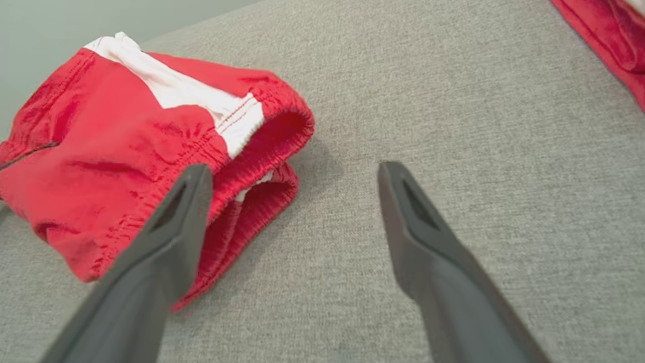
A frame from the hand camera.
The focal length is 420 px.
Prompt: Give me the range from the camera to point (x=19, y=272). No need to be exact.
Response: Point (x=19, y=272) sits about 25 centimetres away.

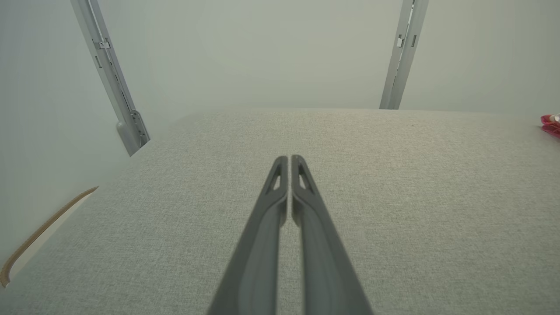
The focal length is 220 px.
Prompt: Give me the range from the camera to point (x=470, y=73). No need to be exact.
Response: Point (x=470, y=73) sits about 70 centimetres away.

